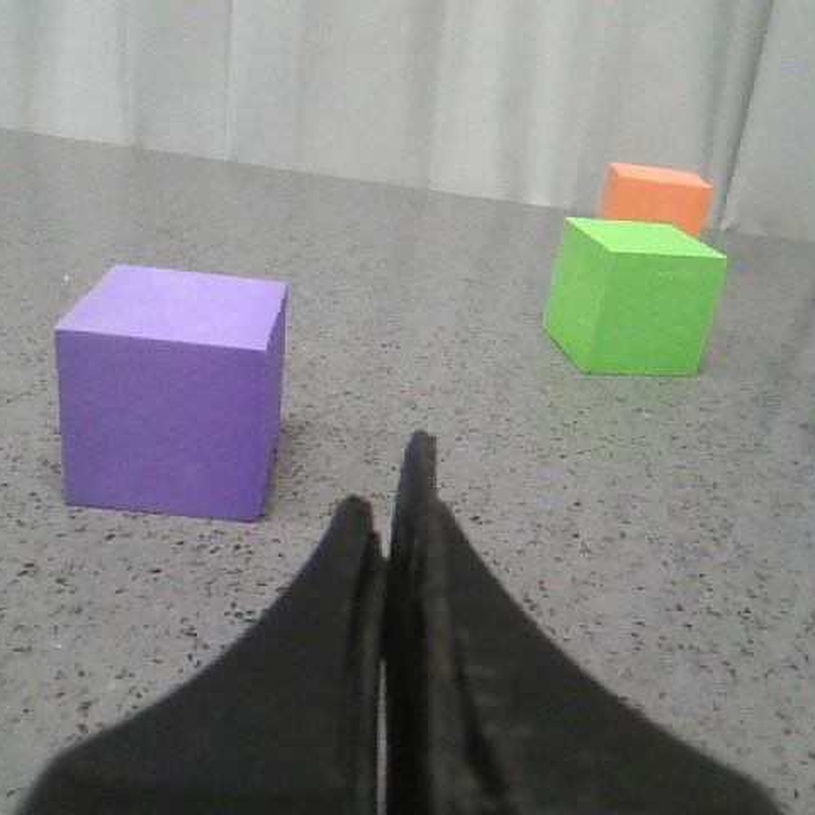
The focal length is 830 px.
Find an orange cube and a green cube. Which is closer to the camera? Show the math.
Orange cube: at (640, 194), depth: about 57.6 cm
Green cube: at (635, 287), depth: about 39.0 cm
Depths: 39.0 < 57.6
Closer to the camera: green cube
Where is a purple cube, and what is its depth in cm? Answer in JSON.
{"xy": [168, 355], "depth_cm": 23.9}
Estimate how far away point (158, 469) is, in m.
0.254
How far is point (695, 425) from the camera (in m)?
0.367
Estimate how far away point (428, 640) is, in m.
0.083
